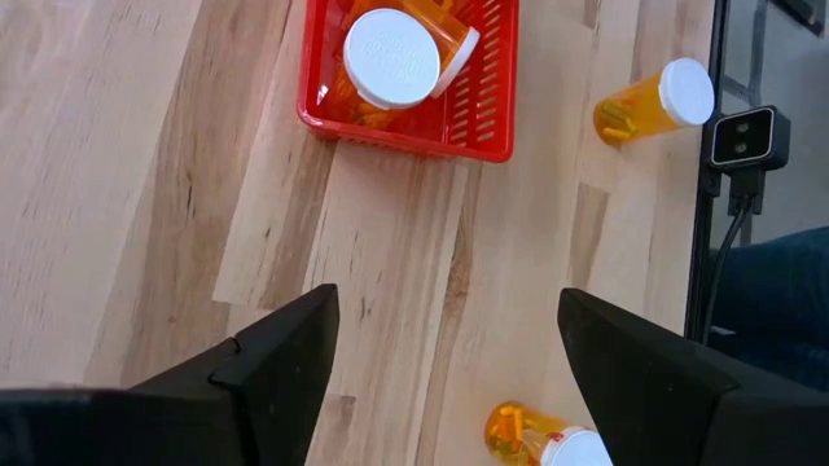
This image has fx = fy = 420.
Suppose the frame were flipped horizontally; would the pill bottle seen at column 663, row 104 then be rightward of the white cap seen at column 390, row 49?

No.

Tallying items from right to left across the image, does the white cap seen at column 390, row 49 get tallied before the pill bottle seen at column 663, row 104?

No.

